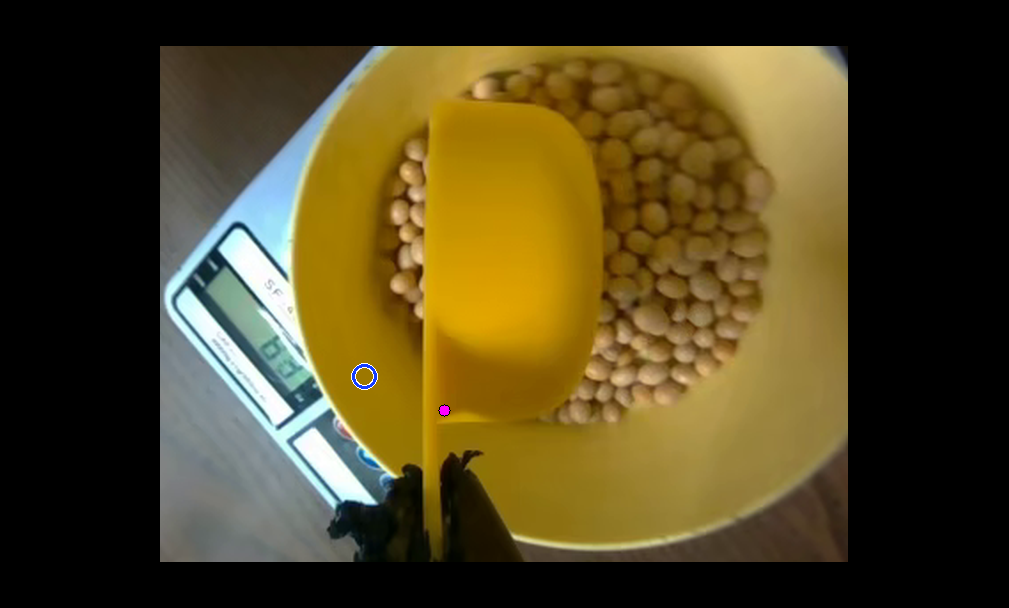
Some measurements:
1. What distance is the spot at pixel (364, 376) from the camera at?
Depth: 14.1 cm.
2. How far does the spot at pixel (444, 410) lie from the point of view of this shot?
About 9.6 cm from the camera.
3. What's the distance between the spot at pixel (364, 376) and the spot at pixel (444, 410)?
Just about 5.1 cm.
